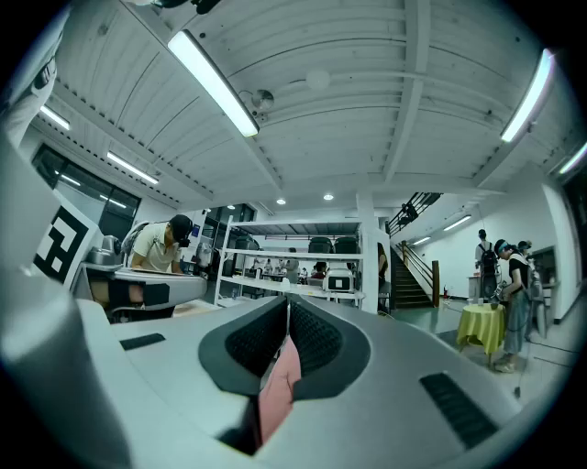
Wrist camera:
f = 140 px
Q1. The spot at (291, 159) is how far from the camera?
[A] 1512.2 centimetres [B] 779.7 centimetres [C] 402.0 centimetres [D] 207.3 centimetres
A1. D

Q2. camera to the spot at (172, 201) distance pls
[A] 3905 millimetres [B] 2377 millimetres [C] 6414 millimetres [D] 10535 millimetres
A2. A

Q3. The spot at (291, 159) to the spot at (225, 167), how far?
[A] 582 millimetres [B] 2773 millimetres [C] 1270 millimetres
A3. C

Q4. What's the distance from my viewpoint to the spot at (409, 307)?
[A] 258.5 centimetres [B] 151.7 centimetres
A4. A

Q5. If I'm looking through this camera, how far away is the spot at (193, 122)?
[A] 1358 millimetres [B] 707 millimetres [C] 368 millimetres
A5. A

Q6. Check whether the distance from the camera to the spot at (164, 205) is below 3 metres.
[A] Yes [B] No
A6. B

